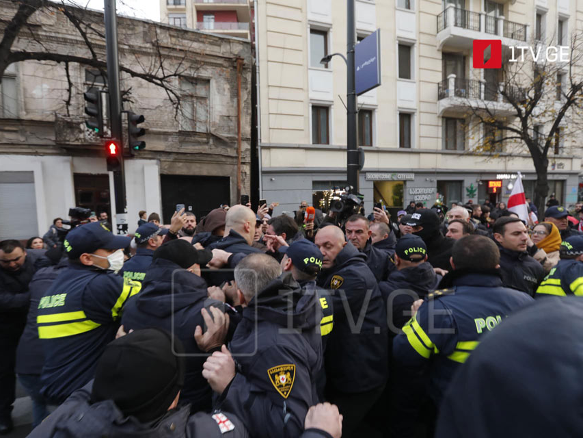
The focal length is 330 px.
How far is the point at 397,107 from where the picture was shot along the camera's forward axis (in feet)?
53.4

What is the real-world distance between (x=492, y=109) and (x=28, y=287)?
2035 centimetres

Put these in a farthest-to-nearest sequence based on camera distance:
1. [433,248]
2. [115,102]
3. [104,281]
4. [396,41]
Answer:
[396,41], [115,102], [433,248], [104,281]

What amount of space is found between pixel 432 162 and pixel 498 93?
5.07 meters

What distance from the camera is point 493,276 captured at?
2.18 metres

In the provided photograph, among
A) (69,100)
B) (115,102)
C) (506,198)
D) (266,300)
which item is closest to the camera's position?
(266,300)

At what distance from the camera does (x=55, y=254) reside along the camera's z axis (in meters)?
4.32

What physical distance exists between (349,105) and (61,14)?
11.8 metres

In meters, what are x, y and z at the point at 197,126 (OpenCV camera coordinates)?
(-4.10, -3.99, 14.24)

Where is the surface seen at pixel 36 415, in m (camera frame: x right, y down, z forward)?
(-2.32, 1.78, 2.97)

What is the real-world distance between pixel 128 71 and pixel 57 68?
15.5 ft

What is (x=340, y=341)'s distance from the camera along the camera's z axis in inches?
106

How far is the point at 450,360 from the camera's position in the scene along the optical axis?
2.12m

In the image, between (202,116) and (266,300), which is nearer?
(266,300)

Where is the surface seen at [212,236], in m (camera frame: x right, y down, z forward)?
(-0.96, 0.21, 4.00)

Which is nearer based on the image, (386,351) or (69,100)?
(386,351)

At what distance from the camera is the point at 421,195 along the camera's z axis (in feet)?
55.3

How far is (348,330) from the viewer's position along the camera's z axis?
271 cm

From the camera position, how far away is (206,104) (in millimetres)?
14472

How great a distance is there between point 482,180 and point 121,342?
20.8m

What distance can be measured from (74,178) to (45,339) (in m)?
12.4

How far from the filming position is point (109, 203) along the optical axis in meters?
13.1

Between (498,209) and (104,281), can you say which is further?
(498,209)
